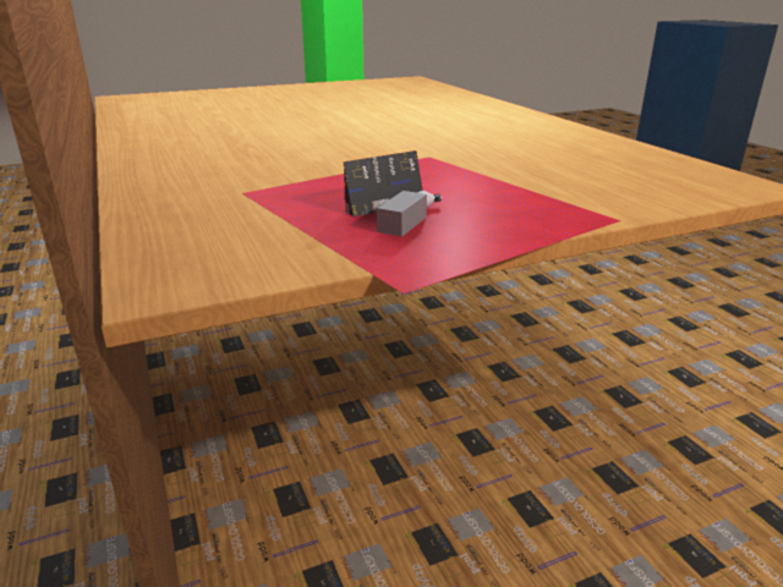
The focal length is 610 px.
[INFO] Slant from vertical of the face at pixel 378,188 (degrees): 19
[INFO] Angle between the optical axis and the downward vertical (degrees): 63
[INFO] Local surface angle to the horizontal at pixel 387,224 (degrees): 90
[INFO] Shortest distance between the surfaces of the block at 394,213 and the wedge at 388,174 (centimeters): 2.8
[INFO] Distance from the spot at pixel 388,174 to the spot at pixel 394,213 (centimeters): 13.6
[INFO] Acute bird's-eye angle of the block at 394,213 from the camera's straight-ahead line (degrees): 26
